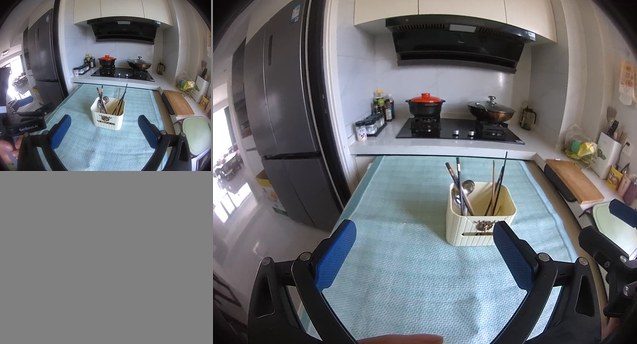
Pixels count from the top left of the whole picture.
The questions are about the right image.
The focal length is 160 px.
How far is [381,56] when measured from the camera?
1012 mm

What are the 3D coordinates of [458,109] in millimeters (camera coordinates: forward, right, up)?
(1232, 281, 530)

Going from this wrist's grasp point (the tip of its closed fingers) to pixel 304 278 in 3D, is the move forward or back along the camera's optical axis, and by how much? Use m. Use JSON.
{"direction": "back", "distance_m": 0.082}

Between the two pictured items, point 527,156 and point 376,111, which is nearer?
point 527,156

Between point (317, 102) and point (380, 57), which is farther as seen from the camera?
point (380, 57)

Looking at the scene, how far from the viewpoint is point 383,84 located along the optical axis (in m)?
1.146

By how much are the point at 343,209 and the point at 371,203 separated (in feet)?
2.036

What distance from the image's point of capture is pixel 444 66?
41.05 inches

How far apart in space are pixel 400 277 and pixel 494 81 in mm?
1376

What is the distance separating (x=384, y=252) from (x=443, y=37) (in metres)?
1.184

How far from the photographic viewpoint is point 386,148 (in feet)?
2.689

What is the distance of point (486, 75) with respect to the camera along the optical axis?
41.12 inches

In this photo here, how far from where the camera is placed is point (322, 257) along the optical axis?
2.58 inches

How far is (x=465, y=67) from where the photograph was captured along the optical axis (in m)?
1.029

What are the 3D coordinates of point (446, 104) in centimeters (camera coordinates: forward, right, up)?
(121.5, 18.2, 57.0)

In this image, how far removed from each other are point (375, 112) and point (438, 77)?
0.559m

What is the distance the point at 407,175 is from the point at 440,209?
236mm

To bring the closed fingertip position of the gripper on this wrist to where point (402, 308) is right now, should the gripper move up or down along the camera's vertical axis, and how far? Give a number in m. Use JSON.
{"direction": "down", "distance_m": 0.257}

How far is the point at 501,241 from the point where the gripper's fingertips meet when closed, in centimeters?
6.4

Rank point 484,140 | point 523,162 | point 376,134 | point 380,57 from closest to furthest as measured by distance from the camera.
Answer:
point 523,162
point 484,140
point 376,134
point 380,57

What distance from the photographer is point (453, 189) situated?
17.02 inches

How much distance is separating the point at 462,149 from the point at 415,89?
0.713m

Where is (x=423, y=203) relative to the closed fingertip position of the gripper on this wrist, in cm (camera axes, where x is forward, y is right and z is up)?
(42.0, 0.0, -6.3)

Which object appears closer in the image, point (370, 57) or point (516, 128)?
point (370, 57)

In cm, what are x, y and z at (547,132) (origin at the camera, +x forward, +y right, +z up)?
(87.5, 87.0, 30.1)

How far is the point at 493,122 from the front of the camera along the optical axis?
35.69 inches

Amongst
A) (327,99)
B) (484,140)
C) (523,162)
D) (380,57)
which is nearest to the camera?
(327,99)
